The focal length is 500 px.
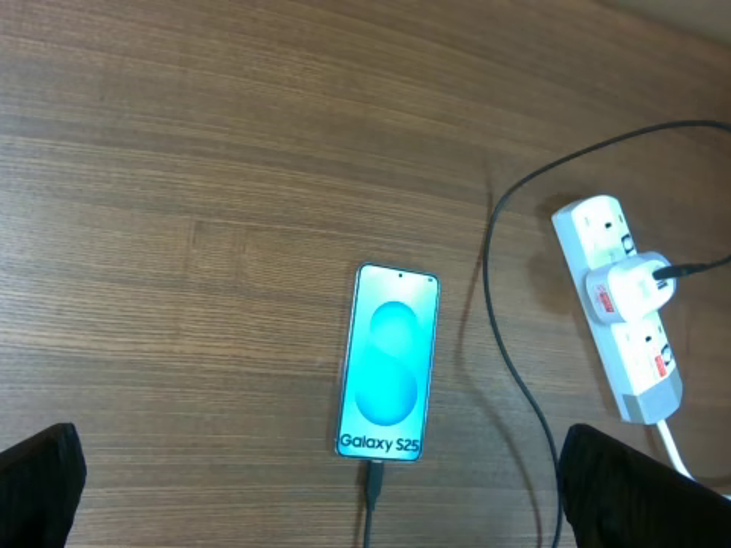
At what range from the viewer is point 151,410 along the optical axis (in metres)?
0.32

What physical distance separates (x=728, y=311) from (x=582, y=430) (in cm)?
56.0

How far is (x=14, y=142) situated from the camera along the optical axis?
12.10 inches

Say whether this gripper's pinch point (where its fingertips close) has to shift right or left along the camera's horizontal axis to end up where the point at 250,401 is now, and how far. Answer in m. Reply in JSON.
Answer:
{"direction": "left", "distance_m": 0.075}

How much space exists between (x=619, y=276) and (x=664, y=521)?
0.39m

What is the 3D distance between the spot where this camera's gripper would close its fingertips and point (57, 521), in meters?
0.05

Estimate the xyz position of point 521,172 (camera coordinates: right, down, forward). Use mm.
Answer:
(140, -92, 458)

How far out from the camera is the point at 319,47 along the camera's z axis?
39.6 centimetres

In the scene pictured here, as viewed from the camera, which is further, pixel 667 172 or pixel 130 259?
pixel 667 172

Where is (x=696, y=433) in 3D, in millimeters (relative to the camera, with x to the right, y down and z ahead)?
(323, 156, 506)

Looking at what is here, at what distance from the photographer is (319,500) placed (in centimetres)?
36.0

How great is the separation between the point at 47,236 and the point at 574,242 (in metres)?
0.42

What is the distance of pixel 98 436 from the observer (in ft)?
1.02

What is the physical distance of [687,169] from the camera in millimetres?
538

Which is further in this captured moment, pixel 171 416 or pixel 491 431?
pixel 491 431

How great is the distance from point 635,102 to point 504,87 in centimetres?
15.9

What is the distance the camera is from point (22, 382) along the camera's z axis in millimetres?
296

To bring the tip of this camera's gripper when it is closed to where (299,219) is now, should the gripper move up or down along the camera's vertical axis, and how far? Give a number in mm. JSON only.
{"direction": "up", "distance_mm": 75}

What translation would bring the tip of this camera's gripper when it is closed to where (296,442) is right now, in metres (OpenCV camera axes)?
(-0.043, 0.089, 0.263)

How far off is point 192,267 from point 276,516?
0.19m

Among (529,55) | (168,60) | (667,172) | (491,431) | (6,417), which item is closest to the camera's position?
(6,417)

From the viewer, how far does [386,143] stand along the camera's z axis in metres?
0.41

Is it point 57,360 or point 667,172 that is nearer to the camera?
point 57,360

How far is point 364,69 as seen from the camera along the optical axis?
40.9cm

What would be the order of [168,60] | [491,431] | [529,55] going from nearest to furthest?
1. [168,60]
2. [491,431]
3. [529,55]

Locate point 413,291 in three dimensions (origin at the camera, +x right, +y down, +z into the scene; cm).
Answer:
(3.7, 1.4, 39.5)

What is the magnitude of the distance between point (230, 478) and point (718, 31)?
0.67 metres
